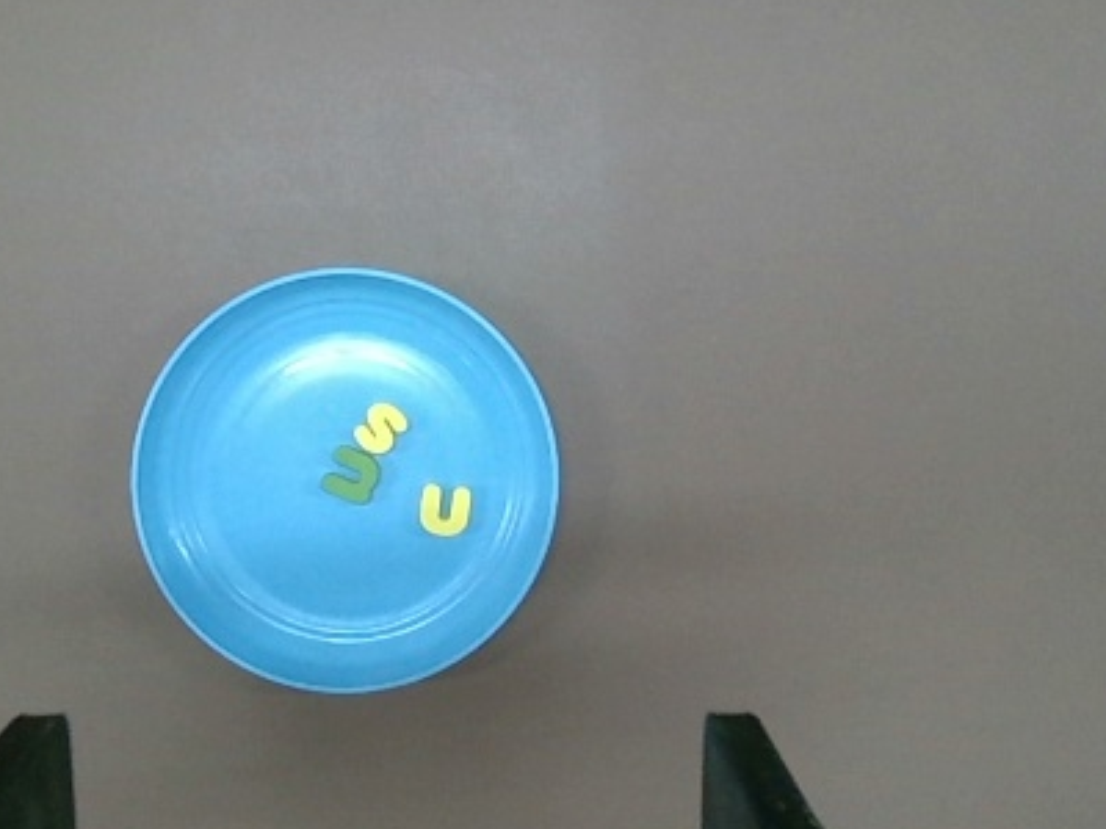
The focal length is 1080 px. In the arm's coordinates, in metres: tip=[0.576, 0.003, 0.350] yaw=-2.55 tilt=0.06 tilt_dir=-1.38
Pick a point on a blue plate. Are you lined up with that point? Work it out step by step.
Blue plate: pixel (349, 471)
Where the gripper would land: (422, 437)
Offset right in the picture ≈ -0.035 m
Offset up in the picture ≈ -0.016 m
Picture right, in the arm's axes = (cos(yaw), sin(yaw)) = (cos(-2.55), sin(-2.55)) = (-0.830, -0.558)
Picture up, in the arm's axes = (-sin(yaw), cos(yaw)) = (0.558, -0.830)
Move = offset right × picture right + offset up × picture up = -0.035 × (-0.830, -0.558) + (-0.016) × (0.558, -0.830) = (0.020, 0.033) m
Goal = tip + move = (0.576, 0.003) + (0.020, 0.033) = (0.596, 0.036) m
Distance to move = √(0.020² + 0.033²) = 0.039 m
Lined up (within 0.02 m)? 0.039 ≥ 0.02, so no
